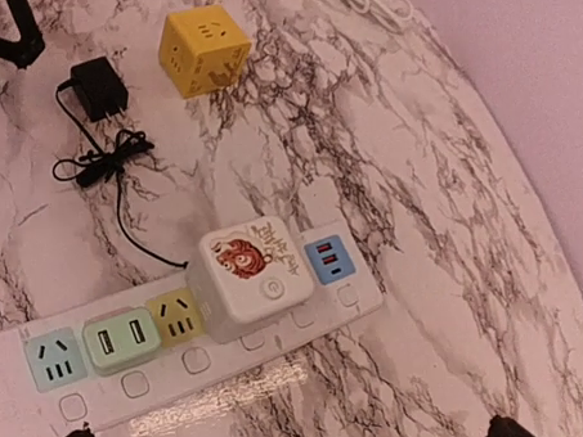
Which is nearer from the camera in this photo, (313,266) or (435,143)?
(313,266)

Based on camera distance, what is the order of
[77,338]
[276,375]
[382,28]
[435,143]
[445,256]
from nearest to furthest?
[77,338] < [276,375] < [445,256] < [435,143] < [382,28]

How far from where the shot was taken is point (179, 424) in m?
0.27

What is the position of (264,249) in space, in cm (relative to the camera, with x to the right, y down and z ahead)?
(-1.5, 1.8, 25.4)

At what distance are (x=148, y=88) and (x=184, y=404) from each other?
0.28 m

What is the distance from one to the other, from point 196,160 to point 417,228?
222 millimetres

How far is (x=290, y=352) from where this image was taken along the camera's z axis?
32.5cm

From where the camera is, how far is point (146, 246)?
32.0 centimetres

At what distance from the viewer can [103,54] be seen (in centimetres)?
38.3

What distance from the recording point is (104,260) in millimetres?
303

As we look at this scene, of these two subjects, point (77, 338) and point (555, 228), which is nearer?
point (77, 338)

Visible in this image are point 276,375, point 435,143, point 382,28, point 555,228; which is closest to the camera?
point 276,375

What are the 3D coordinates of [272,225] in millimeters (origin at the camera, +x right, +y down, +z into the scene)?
(-11, 4, 264)

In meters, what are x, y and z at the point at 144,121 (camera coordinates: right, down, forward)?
(-0.127, -0.085, 0.367)

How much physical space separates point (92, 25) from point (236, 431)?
400 millimetres

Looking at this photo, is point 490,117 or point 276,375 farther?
point 490,117

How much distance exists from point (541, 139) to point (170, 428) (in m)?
0.56

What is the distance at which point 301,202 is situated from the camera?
391 millimetres

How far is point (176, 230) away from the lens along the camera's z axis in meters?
0.34

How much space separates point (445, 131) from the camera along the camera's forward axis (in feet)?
1.72

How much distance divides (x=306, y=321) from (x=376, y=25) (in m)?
0.45

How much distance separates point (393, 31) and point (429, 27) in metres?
0.10

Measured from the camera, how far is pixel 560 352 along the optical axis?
43.9cm
